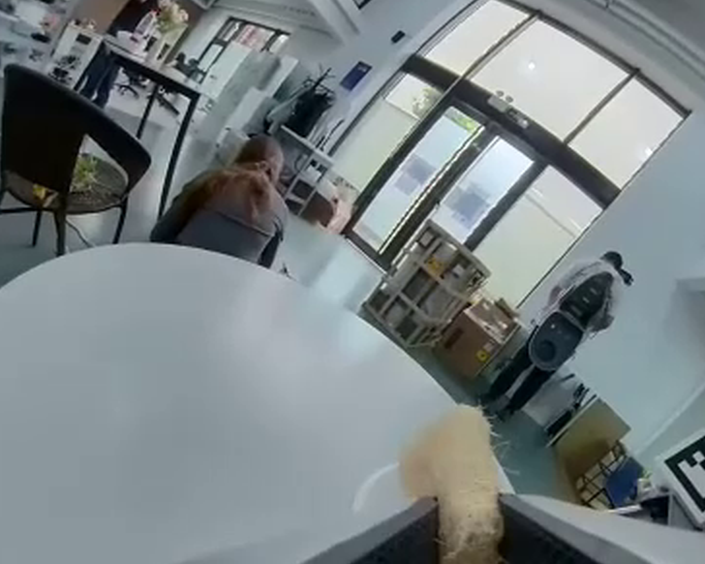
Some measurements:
Depth order question: does the surface at [392, 167] come after the surface at [616, 440] going away from the camera? (yes/no)
yes
Along the viewing direction, how far away is the surface at [233, 247]? Round it.
1.1 metres
Which has more distance from the camera: the surface at [690, 125] or the surface at [233, 214]?
the surface at [690, 125]
Figure out the depth difference between the surface at [430, 95] and the closer surface at [246, 419]
Round it.
4.0 metres
What's the length of the vector from the surface at [233, 214] to the surface at [233, 247]? Round it.
0.1 metres
The surface at [690, 125] and the surface at [246, 419]: distance? Round it.
5.2 metres
